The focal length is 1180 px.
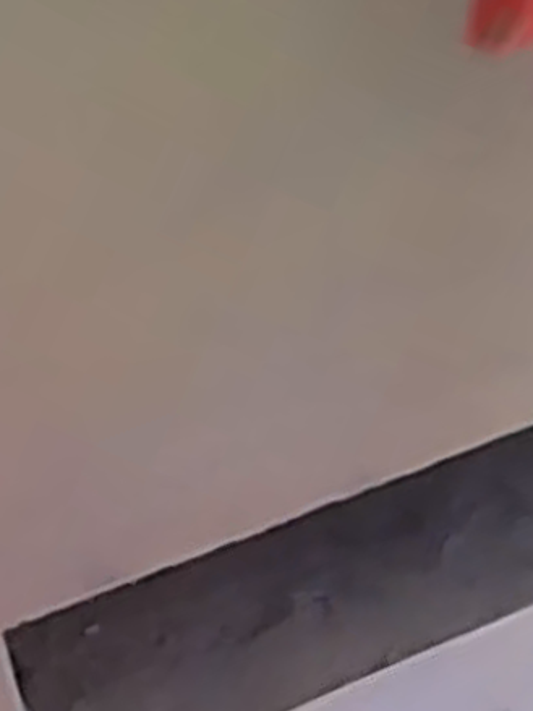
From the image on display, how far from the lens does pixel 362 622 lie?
57.2 centimetres

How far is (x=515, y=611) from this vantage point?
0.578 metres

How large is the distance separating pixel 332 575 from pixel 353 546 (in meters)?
0.021

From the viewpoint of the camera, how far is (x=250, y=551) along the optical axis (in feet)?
1.989

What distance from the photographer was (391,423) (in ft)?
1.541

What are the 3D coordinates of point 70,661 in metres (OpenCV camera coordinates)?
(-0.093, 0.144, 0.567)

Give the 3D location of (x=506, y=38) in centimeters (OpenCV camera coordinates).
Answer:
(4.8, -6.4, 23.4)

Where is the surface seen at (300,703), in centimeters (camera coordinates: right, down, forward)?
(1.5, 15.8, 55.2)

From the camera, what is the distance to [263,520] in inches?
18.35

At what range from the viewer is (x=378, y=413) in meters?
0.466

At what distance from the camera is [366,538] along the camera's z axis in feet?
1.996

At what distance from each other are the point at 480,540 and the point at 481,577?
22 mm

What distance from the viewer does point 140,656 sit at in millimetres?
568

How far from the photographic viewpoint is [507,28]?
234 millimetres

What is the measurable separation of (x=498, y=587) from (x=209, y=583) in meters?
0.141
